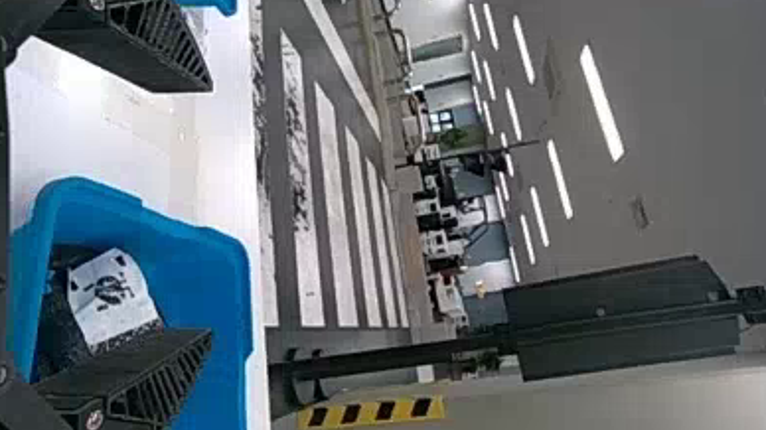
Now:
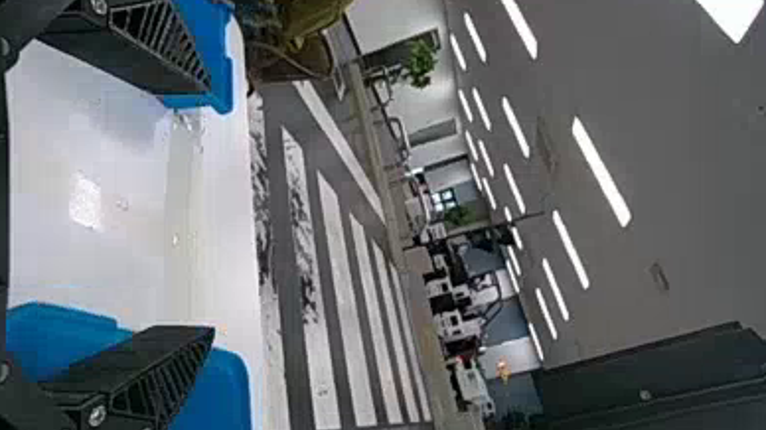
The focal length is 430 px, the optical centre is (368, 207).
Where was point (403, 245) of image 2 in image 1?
[396, 163]
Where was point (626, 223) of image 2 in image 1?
[618, 158]
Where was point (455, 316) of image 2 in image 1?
[440, 235]
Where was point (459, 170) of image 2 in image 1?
[460, 91]
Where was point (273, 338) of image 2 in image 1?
[265, 242]
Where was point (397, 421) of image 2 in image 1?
[377, 324]
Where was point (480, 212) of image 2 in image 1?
[477, 135]
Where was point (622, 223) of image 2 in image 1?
[614, 158]
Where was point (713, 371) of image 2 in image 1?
[665, 296]
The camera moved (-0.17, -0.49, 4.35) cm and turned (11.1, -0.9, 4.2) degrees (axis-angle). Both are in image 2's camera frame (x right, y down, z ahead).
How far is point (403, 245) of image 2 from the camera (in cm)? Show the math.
In image 1: (396, 163)
Lens distortion: small
Corrected for the turn = (396, 163) rotated by (-11.1, 0.9, -4.2) degrees = (403, 244)
Shift in y = 244 - 245 = -1 px, too small to triangulate
Depth by eye ≈ 730.5 cm
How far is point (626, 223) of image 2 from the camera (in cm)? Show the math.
In image 1: (618, 158)
Lens distortion: small
Corrected for the turn = (618, 158) rotated by (-11.1, 0.9, -4.2) degrees = (624, 223)
Shift in x = 624 - 626 = -2 px, too small to triangulate
Depth by eye ≈ 421.6 cm
